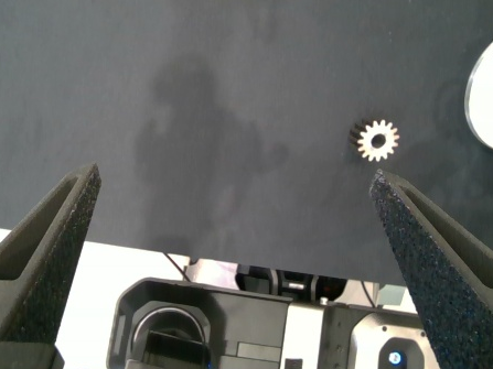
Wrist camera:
[request] Is the gear located at (377,140) nearer than 20 cm to the camera or not?
[reply] No.
[request] So is the spot at (278,39) further from the camera than 20 cm, would you say?
[reply] Yes.
[request] Find the real distance, not the image one, between the gear located at (377,140) and the spot at (264,303). (in centimetres) Just the number.
[reply] 26.1
